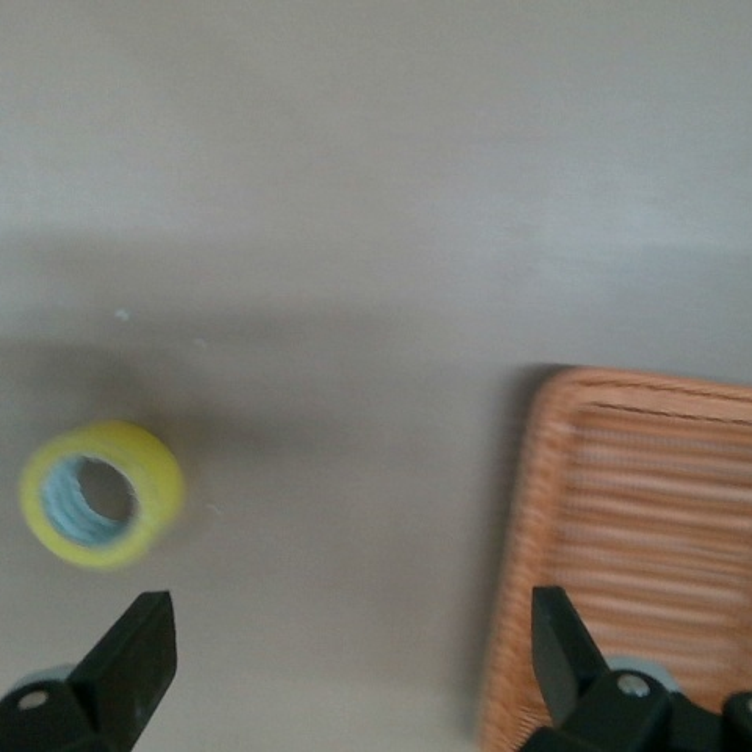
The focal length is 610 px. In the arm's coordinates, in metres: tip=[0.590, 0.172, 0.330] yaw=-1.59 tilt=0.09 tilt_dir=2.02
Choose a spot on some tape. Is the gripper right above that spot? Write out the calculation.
Tape: at (93, 539)
Where the gripper would land: (407, 390)
Gap right in the picture: about -0.245 m
Gap up in the picture: about -0.109 m
Picture right, in the arm's axes = (cos(yaw), sin(yaw)) = (cos(-1.59), sin(-1.59)) = (-0.019, -1.000)
Picture up, in the arm's axes = (-sin(yaw), cos(yaw)) = (1.000, -0.019)
Move = gap right * picture right + gap up * picture up = -0.245 * (-0.019, -1.000) + (-0.109) * (1.000, -0.019) = (-0.104, 0.247) m
Goal = tip + move = (0.590, 0.172) + (-0.104, 0.247) = (0.486, 0.419) m
Distance to move = sqrt((-0.104)^2 + 0.247^2) = 0.268 m
Lined up (within 0.02 m)? 0.268 >= 0.02, so no
